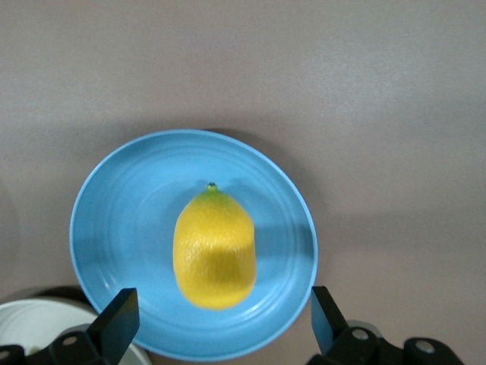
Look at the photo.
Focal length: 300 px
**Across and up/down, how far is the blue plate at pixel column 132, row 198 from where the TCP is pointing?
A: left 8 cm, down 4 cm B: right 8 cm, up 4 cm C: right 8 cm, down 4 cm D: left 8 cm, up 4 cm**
D: left 8 cm, up 4 cm

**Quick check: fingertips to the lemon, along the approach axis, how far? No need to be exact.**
3 cm

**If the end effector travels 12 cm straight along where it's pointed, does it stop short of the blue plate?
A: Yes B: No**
B: No

